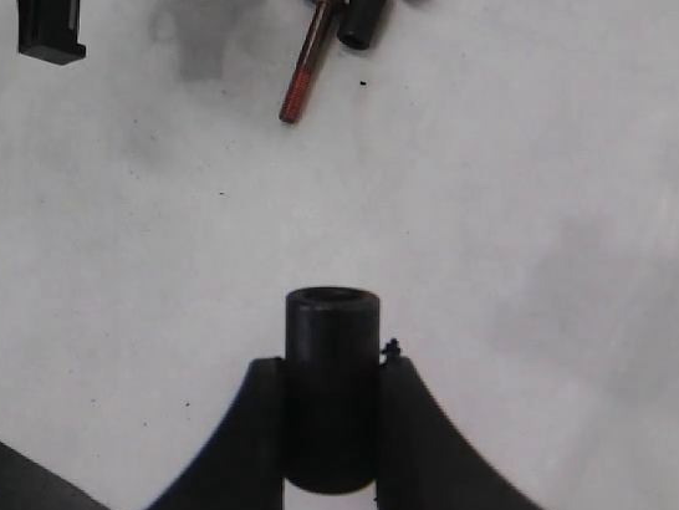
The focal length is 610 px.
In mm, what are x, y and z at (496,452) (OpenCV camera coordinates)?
(72, 90, 291)

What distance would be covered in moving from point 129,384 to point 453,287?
170mm

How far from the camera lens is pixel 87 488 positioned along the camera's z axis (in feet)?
1.030

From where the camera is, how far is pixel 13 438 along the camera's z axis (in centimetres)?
32.1

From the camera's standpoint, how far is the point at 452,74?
1.017 feet

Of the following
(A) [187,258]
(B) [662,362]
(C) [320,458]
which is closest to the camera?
(C) [320,458]

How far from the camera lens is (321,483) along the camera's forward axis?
106 millimetres

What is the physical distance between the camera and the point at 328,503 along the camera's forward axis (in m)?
0.298

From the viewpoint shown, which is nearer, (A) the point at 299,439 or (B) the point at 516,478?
(A) the point at 299,439

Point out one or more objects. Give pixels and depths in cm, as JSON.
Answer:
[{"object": "upright black sleeve", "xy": [332, 350], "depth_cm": 10.4}]

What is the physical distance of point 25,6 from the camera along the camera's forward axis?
23.3 centimetres

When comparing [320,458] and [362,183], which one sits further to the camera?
[362,183]

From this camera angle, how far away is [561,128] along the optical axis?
30.1 centimetres

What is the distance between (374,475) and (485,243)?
0.206 meters

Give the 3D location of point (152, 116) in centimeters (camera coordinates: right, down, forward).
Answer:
(-10.2, -7.6, 32.9)

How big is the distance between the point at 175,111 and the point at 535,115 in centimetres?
18.8

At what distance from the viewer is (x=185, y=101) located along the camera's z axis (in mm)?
327

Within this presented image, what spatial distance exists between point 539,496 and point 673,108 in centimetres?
19.2
